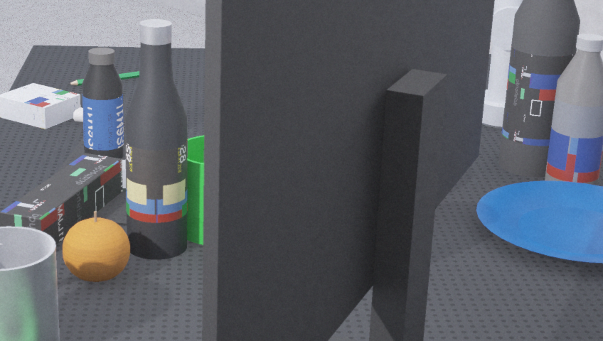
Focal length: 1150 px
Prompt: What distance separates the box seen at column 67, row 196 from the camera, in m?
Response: 1.17 m

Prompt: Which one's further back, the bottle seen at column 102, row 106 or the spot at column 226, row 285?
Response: the bottle seen at column 102, row 106

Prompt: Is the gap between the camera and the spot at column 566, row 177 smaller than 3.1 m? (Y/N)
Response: Y

